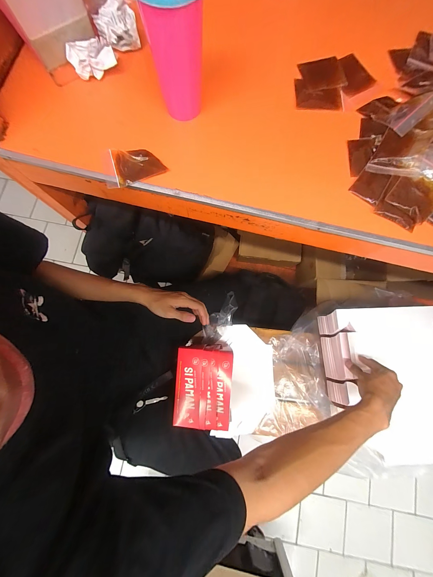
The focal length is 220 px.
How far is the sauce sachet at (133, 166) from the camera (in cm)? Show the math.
Opposite edges: (107, 169), (168, 168)
Physical size ≈ 9.6 cm
Size in the image = sqrt((168 - 107)^2 + (169 - 168)^2) = 61 px
Distance from the camera = focal length * physical size / size in the image = 220 * 9.6 / 61 = 34.6 cm
